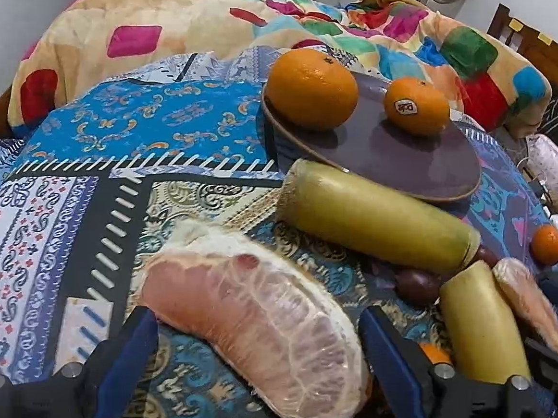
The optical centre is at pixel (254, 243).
### How is the large peeled pink pomelo segment positioned relative to the camera? Give its x, y, z in cm, where the axes are x right, y down, z forward.
(0.2, 4.2, 10.9)

